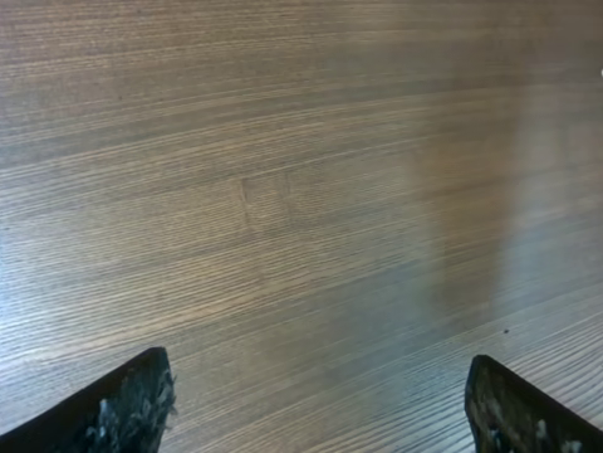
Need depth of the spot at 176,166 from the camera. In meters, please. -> 0.31 meters.
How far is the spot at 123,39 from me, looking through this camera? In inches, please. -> 12 inches.
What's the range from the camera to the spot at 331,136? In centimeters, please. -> 36 centimeters.
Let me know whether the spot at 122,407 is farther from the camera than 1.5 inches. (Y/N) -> Y.
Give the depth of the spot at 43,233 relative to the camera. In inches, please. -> 11 inches.
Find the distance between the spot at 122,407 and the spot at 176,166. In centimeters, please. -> 26 centimeters.
